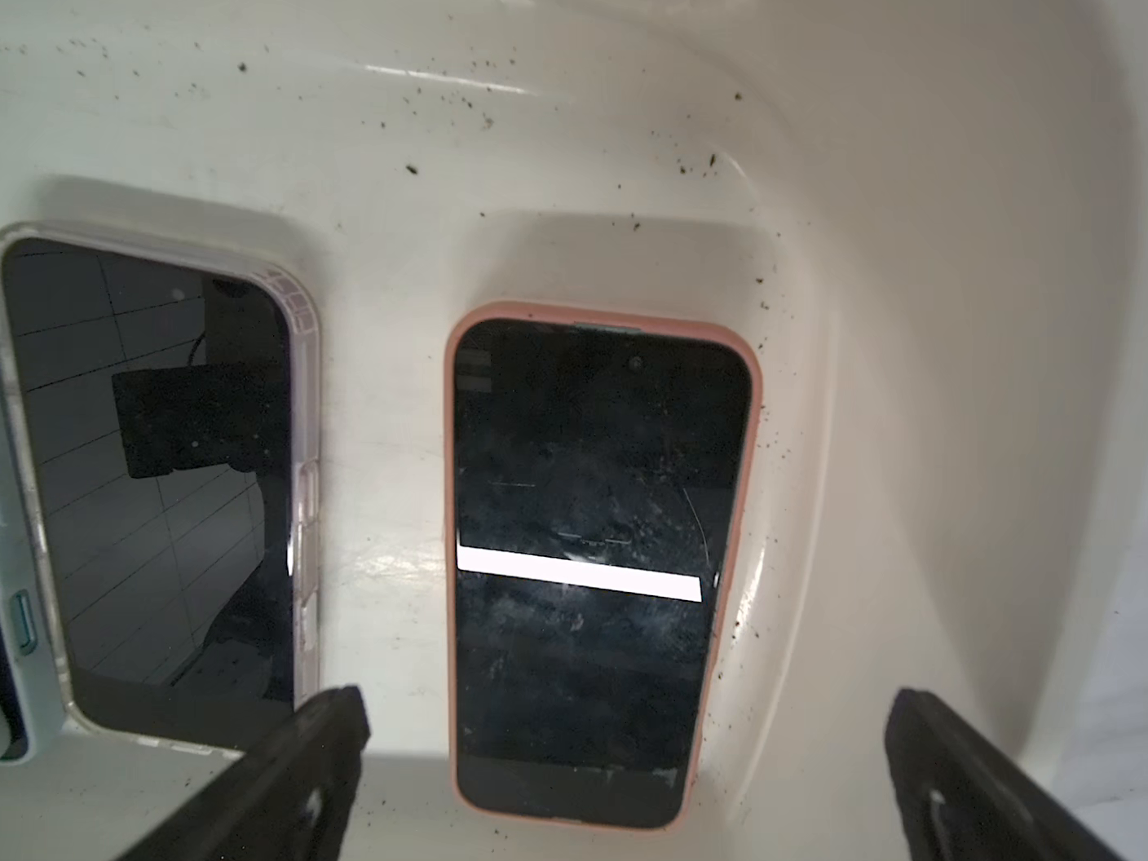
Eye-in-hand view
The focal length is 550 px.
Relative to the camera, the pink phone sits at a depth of 14.7 cm.
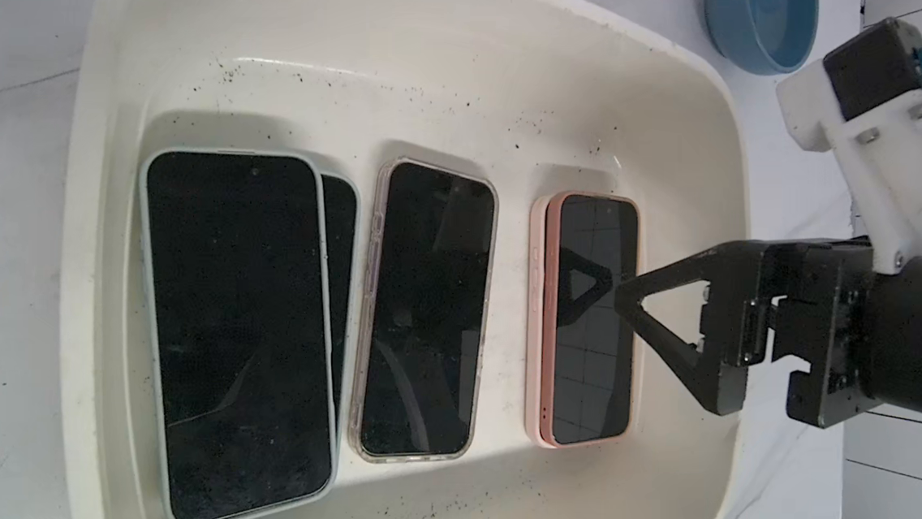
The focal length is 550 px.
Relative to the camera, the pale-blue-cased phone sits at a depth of 23.6 cm.
